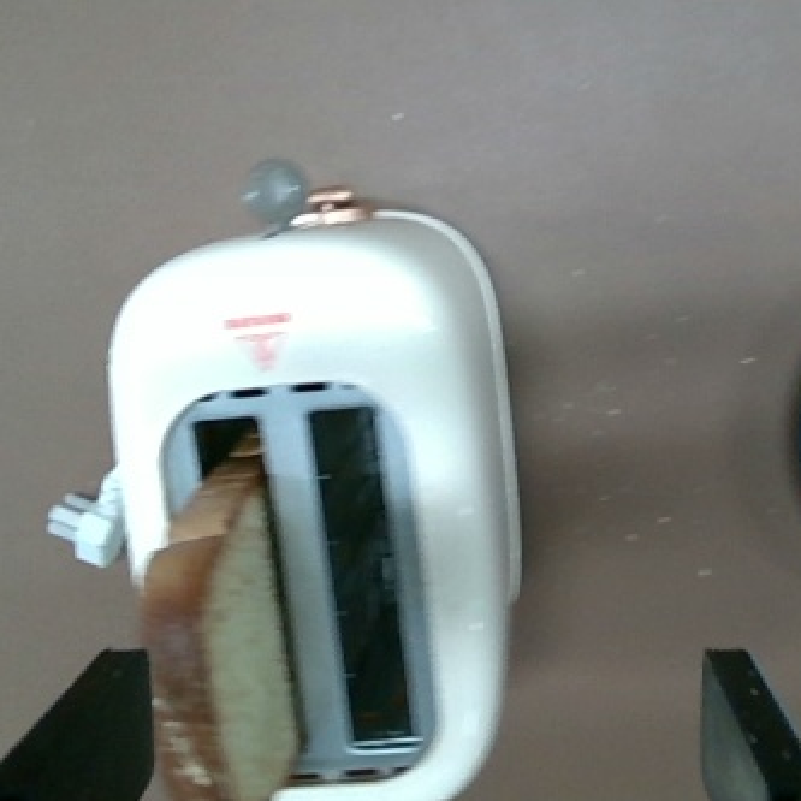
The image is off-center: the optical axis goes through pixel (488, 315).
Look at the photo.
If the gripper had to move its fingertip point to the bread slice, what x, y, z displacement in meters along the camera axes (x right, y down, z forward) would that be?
(-0.068, 0.061, 0.113)
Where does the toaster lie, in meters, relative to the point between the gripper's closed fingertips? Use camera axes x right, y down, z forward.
(-0.043, -0.054, 0.154)
